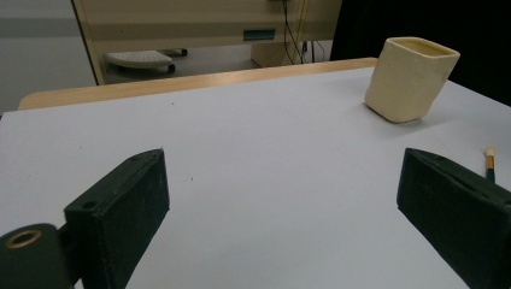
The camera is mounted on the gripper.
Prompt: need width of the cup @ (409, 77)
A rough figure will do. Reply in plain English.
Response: I'd put it at 98 millimeters.

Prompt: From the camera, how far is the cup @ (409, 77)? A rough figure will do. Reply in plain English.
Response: It's 360 millimeters away.

